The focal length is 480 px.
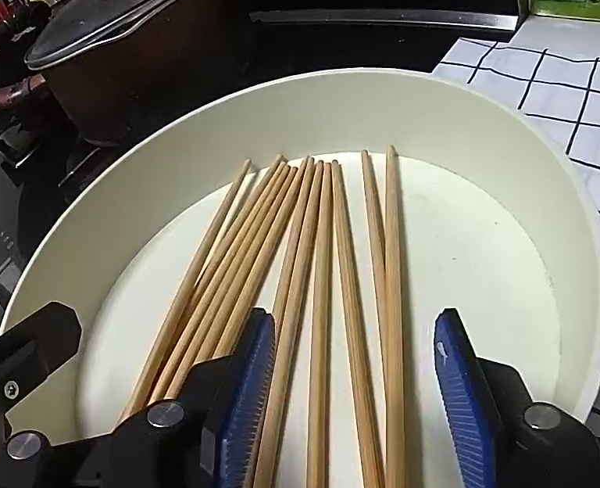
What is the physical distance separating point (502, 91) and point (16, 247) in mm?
485

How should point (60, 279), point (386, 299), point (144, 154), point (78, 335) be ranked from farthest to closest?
point (144, 154) > point (60, 279) > point (386, 299) > point (78, 335)

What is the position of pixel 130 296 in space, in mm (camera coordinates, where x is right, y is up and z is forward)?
(-106, -33, 288)

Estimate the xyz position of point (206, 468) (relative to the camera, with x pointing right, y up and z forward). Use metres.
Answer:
(-0.016, -0.037, 0.073)

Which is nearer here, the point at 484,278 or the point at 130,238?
the point at 484,278

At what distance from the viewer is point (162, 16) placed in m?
0.29

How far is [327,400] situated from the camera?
0.661 ft

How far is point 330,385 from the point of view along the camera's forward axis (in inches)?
8.11

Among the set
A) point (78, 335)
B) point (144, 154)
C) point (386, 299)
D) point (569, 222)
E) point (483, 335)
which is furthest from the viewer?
point (144, 154)

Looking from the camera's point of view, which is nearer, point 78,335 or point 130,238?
point 78,335

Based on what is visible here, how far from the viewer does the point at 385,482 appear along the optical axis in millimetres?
164

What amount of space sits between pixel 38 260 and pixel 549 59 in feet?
1.29

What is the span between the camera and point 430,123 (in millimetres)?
252

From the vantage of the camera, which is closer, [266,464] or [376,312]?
[266,464]

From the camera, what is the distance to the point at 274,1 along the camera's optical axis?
1.931 ft

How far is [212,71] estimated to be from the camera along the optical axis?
0.34m

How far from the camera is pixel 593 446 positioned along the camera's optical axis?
6.3 cm

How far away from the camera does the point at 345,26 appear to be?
20.48 inches

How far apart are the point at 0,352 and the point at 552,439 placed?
0.13 metres

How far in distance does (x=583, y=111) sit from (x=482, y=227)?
0.480 feet

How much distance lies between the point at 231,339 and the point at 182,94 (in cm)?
19.0

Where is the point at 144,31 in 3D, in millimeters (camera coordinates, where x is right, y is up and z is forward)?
(-107, 138, 287)

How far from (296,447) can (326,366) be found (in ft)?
0.13
